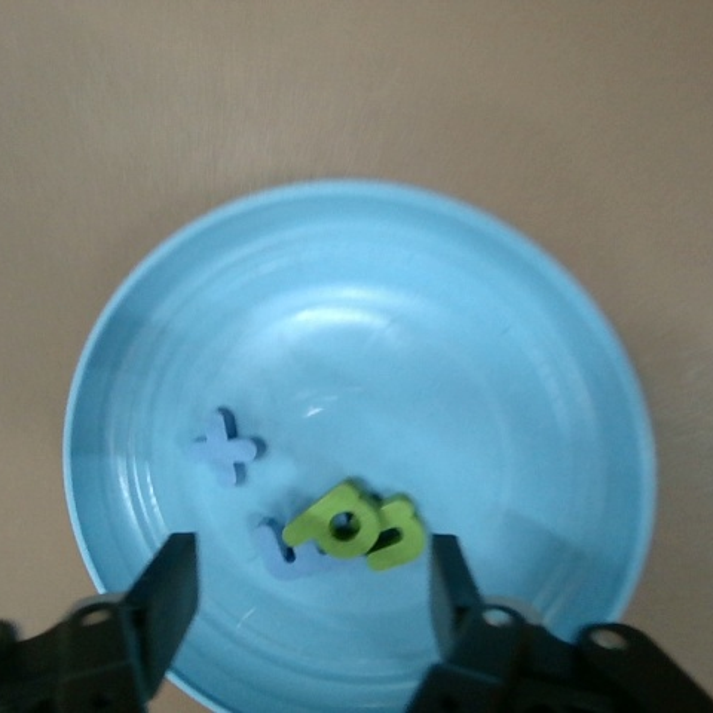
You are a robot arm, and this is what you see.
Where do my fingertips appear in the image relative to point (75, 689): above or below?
above
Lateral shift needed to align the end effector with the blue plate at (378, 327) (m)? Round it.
0.02 meters to the right
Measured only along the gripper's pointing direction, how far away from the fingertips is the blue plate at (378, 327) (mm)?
48 millimeters
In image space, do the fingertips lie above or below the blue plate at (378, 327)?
below
